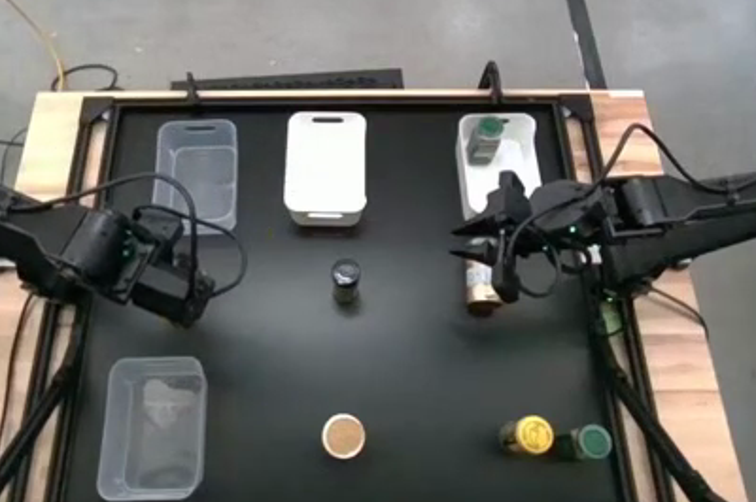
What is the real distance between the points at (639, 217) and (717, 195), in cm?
9.8
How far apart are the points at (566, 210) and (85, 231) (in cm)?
51.3
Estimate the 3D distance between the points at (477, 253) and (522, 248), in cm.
6.0
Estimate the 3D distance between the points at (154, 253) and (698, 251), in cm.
74.3
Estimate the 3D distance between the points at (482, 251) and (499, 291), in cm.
6.2
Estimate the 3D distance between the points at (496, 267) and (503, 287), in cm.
2.9
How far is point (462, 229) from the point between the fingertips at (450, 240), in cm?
2.3
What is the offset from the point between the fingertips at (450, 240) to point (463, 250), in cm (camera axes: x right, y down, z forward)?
1.2, 1.0, -3.3
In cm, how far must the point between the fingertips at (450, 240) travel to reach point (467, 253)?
4.6
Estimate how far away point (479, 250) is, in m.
0.809
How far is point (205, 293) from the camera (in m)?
0.750
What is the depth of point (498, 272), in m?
0.756
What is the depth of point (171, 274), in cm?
65.2
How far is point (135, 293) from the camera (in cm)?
64.6
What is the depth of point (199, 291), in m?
0.680
